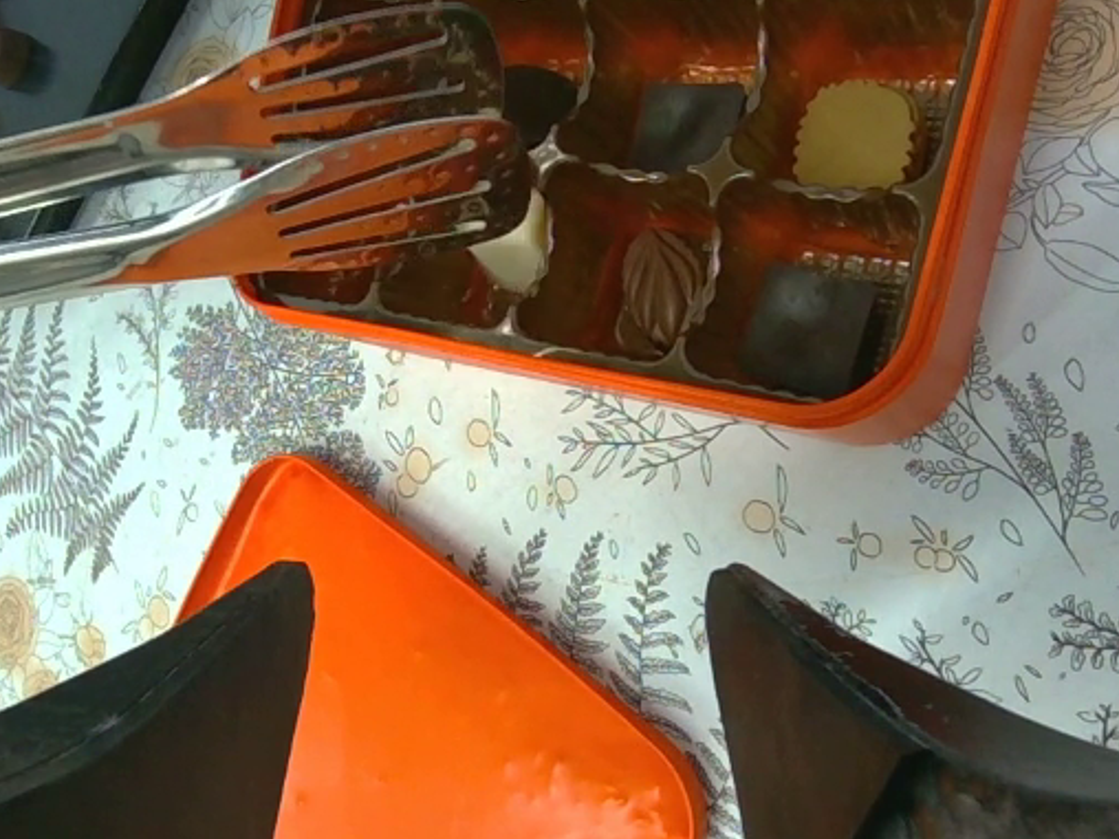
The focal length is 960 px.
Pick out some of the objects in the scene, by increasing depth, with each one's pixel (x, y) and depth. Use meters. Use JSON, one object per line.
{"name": "chocolate candy", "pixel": [851, 133], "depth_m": 0.214}
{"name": "chocolate candy", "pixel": [805, 333], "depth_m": 0.218}
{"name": "chocolate candy", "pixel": [681, 126], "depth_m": 0.232}
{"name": "chocolate candy", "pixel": [661, 271], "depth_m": 0.241}
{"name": "chocolate candy", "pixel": [536, 100], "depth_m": 0.252}

